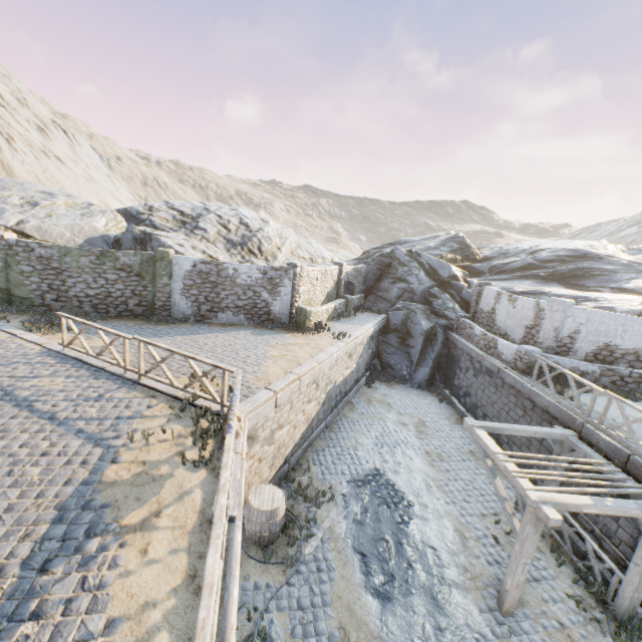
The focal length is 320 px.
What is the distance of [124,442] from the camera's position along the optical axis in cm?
641

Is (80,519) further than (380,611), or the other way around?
(380,611)

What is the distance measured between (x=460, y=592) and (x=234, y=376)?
7.97 metres

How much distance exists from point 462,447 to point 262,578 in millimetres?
9514

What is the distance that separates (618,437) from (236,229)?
2290cm

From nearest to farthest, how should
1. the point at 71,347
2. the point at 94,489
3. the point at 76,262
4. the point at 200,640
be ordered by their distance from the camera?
the point at 200,640, the point at 94,489, the point at 71,347, the point at 76,262

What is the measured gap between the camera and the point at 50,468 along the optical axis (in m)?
5.54

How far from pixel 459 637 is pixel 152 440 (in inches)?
298

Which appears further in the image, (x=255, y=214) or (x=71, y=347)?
(x=255, y=214)

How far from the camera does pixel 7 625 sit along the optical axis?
11.2 feet

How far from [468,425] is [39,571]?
9.30 meters

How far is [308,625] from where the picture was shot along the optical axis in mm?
6574

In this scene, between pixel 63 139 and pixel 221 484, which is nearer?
pixel 221 484

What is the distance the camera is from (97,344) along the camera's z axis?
36.7 ft

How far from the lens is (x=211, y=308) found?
15344 mm

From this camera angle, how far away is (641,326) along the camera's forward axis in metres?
12.5

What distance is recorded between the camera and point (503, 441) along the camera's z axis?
42.4ft

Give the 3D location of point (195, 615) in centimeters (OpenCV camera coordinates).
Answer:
(-145, 339, 369)

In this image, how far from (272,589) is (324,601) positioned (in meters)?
1.18

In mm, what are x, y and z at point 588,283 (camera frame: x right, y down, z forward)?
(19272, -2712, 23141)

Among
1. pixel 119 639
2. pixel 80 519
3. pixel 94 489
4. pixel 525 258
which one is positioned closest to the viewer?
pixel 119 639

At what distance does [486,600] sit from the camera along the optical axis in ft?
24.5

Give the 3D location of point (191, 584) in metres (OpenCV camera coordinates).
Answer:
(-1.62, 3.29, 4.01)
